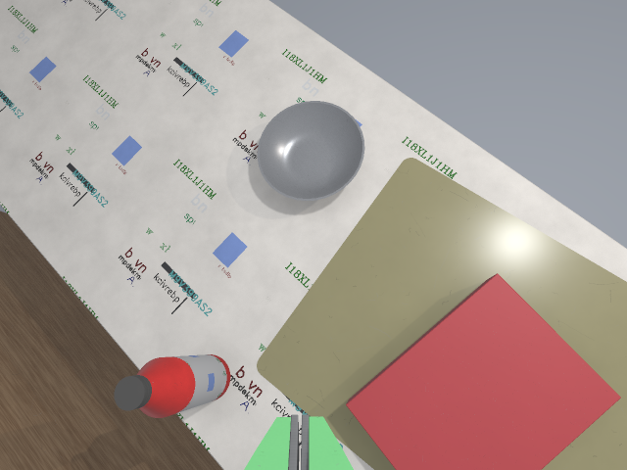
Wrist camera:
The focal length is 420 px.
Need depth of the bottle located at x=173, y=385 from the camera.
16.7 in
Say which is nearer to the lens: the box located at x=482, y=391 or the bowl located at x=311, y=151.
the box
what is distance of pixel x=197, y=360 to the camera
19.5 in
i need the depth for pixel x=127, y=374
42.0 in
